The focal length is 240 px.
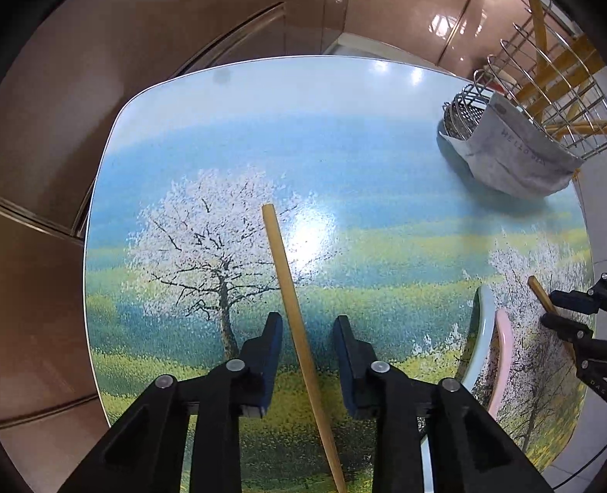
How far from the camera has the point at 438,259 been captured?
124 mm

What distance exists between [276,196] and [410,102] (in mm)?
136

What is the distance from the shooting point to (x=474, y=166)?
13.7 cm

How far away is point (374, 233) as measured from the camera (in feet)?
0.413

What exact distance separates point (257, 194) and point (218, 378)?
0.096 meters

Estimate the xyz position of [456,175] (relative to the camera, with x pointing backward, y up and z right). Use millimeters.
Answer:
(-138, 51, 107)

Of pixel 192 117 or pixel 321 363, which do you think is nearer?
pixel 321 363

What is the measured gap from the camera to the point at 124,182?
0.427 ft

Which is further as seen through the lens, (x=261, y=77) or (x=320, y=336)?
(x=261, y=77)

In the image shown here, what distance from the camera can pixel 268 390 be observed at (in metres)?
0.072

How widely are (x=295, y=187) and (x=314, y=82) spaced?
3.86 inches

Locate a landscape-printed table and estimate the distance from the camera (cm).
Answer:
(233, 122), 14.1 cm

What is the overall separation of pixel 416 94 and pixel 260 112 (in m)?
0.131

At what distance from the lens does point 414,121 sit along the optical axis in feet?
0.483

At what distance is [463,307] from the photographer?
0.117 meters

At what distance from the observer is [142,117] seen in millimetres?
144

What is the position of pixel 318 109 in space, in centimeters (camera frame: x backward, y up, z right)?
(-14.5, 9.5, 1.0)

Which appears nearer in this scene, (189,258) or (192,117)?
(189,258)
